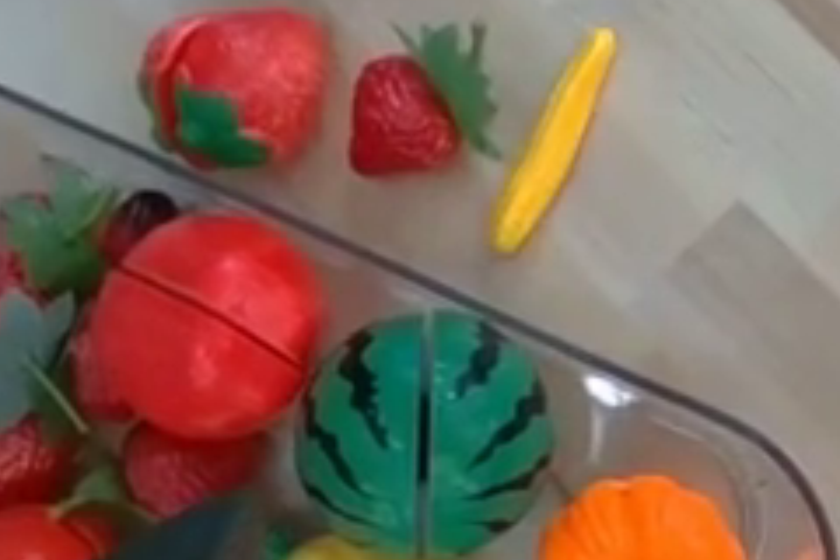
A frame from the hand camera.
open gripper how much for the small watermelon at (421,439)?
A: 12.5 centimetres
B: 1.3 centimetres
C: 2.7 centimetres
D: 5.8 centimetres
D
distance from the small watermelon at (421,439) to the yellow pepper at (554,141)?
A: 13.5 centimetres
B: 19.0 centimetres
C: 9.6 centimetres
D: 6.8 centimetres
C
